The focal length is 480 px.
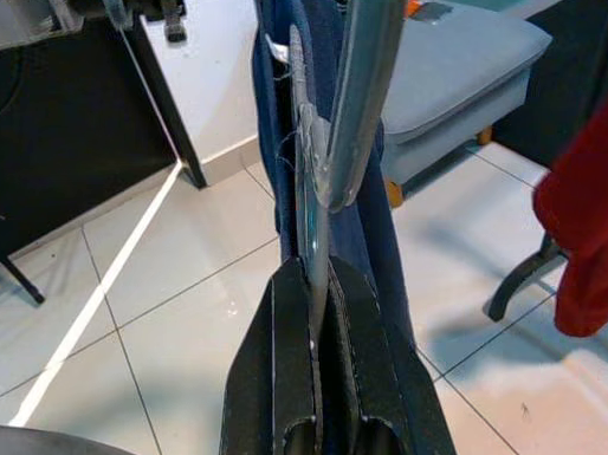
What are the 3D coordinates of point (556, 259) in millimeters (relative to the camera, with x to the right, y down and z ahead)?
(471, 58, 929)

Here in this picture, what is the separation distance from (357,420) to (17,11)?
27.1cm

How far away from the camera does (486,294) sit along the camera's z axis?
106.2 cm

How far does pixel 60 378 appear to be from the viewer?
3.553ft

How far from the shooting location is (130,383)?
105.2 centimetres

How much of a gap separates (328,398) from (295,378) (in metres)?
0.011

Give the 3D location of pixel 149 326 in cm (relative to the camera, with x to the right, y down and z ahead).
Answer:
(-37.0, 23.7, 114.8)

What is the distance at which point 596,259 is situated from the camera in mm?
612

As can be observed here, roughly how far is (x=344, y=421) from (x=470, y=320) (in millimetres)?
1030

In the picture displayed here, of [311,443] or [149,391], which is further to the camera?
[149,391]

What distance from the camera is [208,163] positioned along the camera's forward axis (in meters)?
1.423

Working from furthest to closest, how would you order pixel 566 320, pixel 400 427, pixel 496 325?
pixel 496 325 → pixel 566 320 → pixel 400 427

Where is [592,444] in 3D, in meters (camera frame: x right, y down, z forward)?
(0.481, 0.363, 0.855)

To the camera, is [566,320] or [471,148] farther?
[471,148]

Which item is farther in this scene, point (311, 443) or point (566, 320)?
point (566, 320)

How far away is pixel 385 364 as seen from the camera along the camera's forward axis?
72 millimetres

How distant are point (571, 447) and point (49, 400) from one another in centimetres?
103.2

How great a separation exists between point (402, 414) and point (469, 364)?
0.985 meters

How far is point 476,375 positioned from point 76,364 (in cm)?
87.1

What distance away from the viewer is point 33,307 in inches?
48.90

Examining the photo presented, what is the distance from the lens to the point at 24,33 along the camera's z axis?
24.8cm

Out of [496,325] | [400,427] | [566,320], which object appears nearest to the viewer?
[400,427]

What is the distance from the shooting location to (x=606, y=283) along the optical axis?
0.618m
